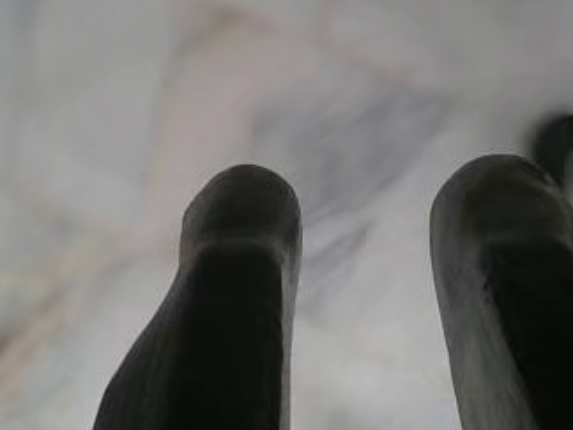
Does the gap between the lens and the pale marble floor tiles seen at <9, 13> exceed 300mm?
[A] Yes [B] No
A
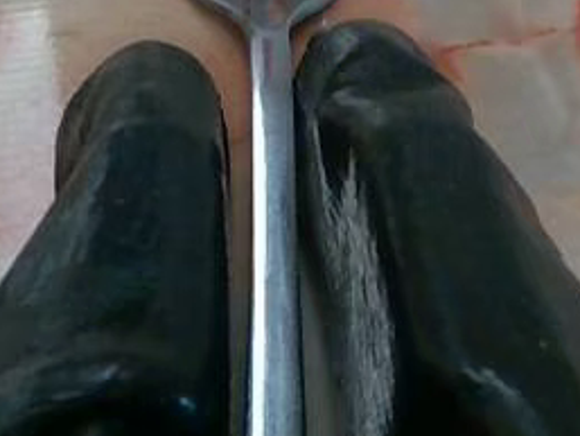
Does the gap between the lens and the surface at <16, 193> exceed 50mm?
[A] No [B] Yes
B
